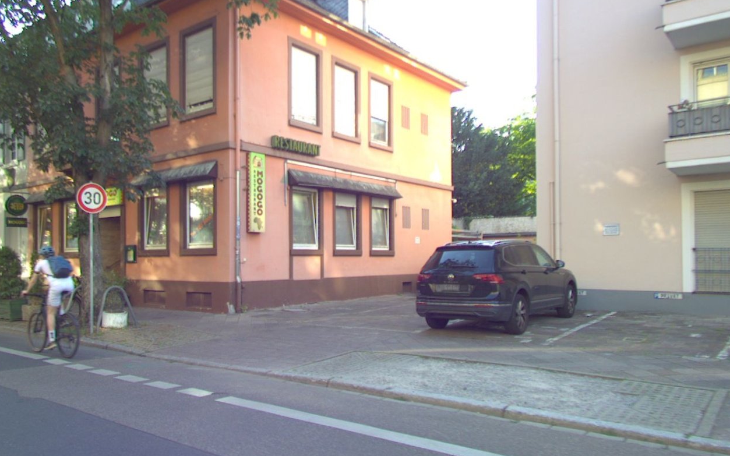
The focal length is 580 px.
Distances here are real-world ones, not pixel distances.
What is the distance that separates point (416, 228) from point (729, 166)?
1097cm

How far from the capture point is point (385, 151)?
20420 mm

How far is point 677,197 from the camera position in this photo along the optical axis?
13.2m

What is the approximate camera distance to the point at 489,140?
130ft

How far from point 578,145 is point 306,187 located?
23.5 feet

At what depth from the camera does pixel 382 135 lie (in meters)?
20.9

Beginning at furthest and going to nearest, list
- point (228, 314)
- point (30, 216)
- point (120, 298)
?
1. point (30, 216)
2. point (228, 314)
3. point (120, 298)

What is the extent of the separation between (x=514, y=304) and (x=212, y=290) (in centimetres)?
770

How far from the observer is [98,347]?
10434 millimetres

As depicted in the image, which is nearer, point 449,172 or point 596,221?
point 596,221

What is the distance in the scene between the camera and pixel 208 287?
14565mm

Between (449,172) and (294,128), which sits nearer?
(294,128)

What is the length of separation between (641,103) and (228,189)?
963cm

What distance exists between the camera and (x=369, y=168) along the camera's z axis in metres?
19.6

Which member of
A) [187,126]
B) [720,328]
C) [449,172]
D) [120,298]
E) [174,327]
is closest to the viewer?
[720,328]

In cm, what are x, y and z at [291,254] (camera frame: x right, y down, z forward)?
(-208, 71, 1609)

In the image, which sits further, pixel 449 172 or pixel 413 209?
pixel 449 172

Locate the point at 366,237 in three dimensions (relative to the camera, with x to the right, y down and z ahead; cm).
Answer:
(2, 32, 1926)

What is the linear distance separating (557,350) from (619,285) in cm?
562

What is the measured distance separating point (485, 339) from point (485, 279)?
0.98 metres

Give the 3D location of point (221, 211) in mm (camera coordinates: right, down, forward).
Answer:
(-3627, -422, 14403)

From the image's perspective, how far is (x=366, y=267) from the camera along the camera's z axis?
19169 millimetres

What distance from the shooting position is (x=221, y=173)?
14.4 meters
